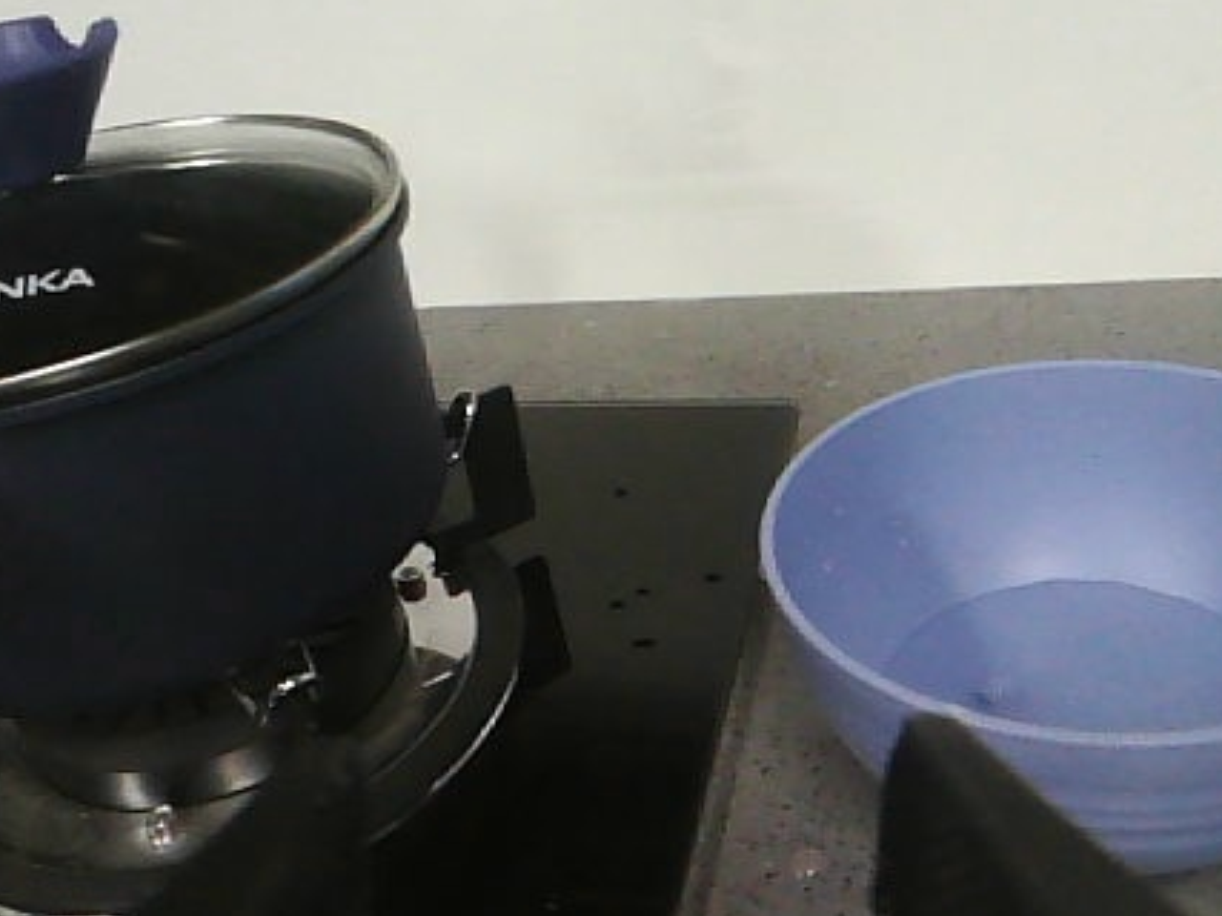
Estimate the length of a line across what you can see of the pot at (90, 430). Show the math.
Physical size ≈ 13.0 cm
Edges: (48, 155), (88, 712)
Apparent size = √((88 - 48)² + (712 - 155)²) = 558 px
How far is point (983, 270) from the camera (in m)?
0.60
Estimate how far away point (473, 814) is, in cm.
36.2
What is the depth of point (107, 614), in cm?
30.3
